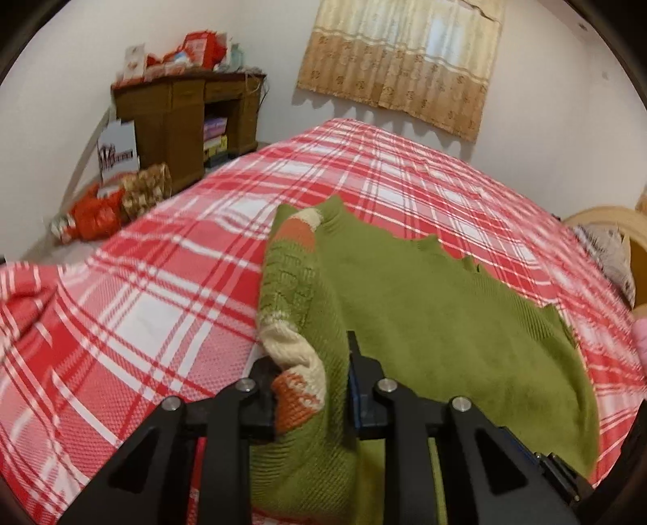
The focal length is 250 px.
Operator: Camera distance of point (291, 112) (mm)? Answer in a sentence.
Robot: Point (291, 112) lies at roughly 1664 millimeters from the camera.
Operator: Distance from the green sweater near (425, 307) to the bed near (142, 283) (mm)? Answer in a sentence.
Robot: distance from the bed near (142, 283) to the green sweater near (425, 307) is roughly 216 millimeters
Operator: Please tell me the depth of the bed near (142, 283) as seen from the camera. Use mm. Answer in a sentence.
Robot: Seen from the camera, the bed near (142, 283) lies at a depth of 148 millimeters.
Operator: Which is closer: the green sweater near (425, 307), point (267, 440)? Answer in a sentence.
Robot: Looking at the green sweater near (425, 307) and point (267, 440), the camera sits closer to point (267, 440).
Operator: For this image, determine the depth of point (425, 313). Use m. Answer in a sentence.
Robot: Point (425, 313) is at a depth of 0.177 meters.
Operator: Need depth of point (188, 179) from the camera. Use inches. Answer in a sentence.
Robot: The camera sees point (188, 179) at a depth of 48.6 inches.
